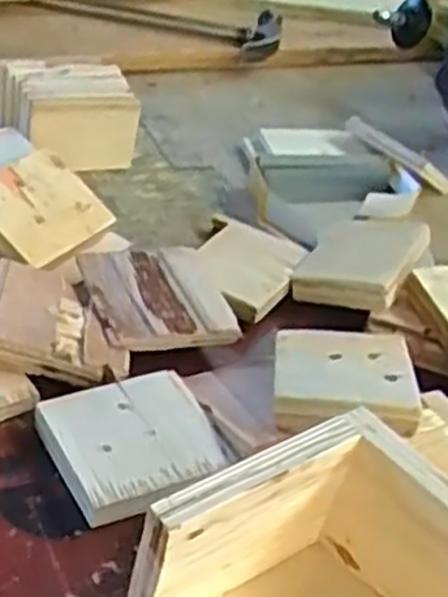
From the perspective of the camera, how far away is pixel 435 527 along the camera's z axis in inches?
15.04

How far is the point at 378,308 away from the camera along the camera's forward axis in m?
0.602

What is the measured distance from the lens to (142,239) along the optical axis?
2.148ft

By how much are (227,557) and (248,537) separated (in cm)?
1.3

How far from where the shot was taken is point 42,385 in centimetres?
50.0

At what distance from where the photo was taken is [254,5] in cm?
99.1

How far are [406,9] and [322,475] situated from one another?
0.600m

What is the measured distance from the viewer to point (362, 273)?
1.978 feet

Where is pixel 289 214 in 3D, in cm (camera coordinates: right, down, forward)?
(4.9, -6.4, 69.8)

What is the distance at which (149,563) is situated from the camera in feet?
1.150

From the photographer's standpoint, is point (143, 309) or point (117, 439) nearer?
point (117, 439)

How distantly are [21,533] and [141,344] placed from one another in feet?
0.486

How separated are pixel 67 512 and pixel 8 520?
31 mm

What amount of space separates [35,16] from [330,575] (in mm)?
661

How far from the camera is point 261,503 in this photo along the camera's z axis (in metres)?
0.370

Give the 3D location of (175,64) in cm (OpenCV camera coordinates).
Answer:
(-5.2, -23.4, 89.8)

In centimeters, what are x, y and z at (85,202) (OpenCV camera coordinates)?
(-10.1, -6.9, 62.5)

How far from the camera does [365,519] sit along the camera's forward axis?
16.28 inches

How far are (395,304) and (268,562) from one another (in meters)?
0.251
